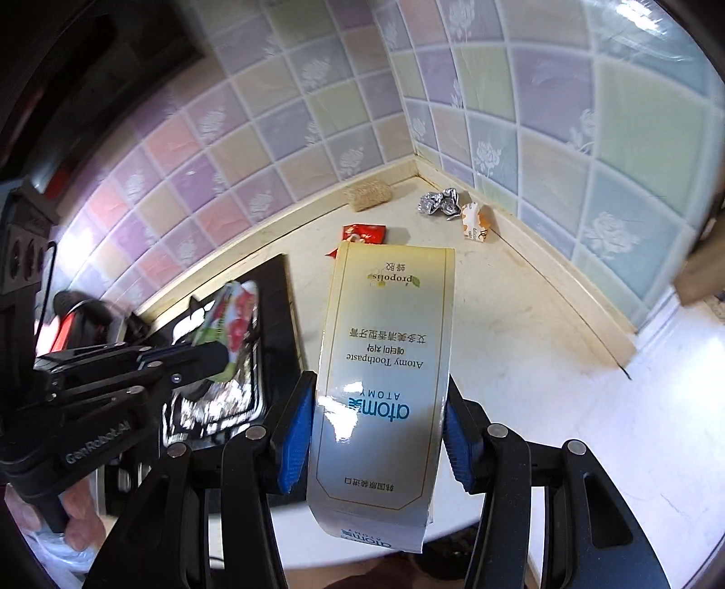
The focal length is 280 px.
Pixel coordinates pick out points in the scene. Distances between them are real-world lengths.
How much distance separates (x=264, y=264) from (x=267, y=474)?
41.9 centimetres

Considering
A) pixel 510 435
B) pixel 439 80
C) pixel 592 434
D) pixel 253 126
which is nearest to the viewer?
pixel 510 435

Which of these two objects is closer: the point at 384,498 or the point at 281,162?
the point at 384,498

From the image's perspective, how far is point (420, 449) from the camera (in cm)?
8.5

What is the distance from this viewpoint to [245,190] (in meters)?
0.430

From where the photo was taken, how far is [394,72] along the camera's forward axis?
347 mm

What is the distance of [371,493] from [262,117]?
19.57 inches

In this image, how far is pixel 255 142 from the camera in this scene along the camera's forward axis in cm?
37.7

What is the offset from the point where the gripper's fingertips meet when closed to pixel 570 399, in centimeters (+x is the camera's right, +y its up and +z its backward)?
(17.4, -4.4, -6.5)

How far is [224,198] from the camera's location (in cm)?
42.3

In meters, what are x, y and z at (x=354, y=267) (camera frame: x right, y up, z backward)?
(-0.007, 0.015, -0.103)

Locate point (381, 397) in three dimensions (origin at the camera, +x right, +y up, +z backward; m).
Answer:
(0.003, -0.029, -0.089)

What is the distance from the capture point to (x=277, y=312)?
1.158 ft

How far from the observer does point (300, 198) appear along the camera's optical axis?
1.560 ft

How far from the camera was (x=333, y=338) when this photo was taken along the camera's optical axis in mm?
97

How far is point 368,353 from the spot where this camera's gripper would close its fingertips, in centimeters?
4.3

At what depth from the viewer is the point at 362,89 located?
369mm

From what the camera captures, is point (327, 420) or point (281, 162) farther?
point (281, 162)

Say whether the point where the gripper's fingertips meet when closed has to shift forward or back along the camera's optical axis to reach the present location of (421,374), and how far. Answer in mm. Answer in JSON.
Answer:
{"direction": "back", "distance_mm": 40}

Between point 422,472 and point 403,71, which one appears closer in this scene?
point 422,472

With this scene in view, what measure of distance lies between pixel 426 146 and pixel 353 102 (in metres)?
0.149

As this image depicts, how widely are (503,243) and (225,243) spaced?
18.92 inches

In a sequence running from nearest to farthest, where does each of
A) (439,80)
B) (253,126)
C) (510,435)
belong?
(510,435)
(439,80)
(253,126)

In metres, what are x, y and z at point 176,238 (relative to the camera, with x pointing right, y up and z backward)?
(-0.383, 0.136, -0.429)

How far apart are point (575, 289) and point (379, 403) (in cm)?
26.9

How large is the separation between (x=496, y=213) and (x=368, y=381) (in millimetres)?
317

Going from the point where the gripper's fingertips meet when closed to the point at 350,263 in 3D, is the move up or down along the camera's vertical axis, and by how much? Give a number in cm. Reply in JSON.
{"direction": "up", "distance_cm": 5.3}
